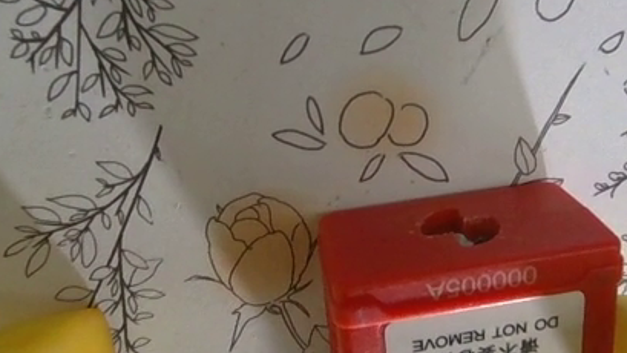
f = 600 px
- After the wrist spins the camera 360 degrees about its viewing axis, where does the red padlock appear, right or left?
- Right
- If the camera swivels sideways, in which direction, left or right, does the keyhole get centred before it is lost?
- Right
